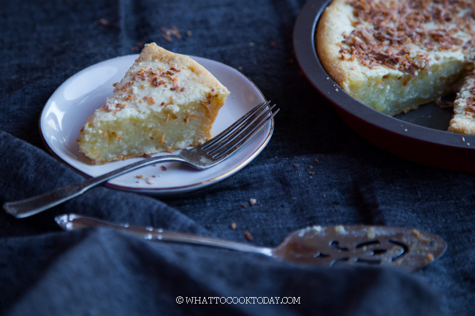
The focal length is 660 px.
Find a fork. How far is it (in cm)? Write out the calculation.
Location: (185, 156)
Endpoints: (9, 213), (277, 110)
Size in the image = √((277 - 9)² + (213 - 110)²) = 287 px
Real size ≈ 19.1 cm
Depth = focal length × real size / size in the image = 660 × 19.1 / 287 = 43.9 cm
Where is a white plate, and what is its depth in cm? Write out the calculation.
Location: (175, 175)
Endpoints: (39, 120), (270, 138)
Size in the image = √((270 - 39)² + (138 - 120)²) = 232 px
Real size ≈ 16.2 cm
Depth = focal length × real size / size in the image = 660 × 16.2 / 232 = 46.1 cm
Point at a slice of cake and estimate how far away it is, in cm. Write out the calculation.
Location: (154, 109)
Endpoints: (81, 149), (213, 76)
Size in the image = √((213 - 81)² + (149 - 76)²) = 151 px
Real size ≈ 10.3 cm
Depth = focal length × real size / size in the image = 660 × 10.3 / 151 = 45.0 cm
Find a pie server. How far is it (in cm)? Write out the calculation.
Location: (309, 243)
Endpoints: (58, 222), (443, 252)
Size in the image = √((443 - 58)² + (252 - 222)²) = 386 px
Real size ≈ 22.5 cm
Depth = focal length × real size / size in the image = 660 × 22.5 / 386 = 38.5 cm
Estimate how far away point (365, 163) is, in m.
0.456
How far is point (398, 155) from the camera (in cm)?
45.7
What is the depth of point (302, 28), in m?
0.514
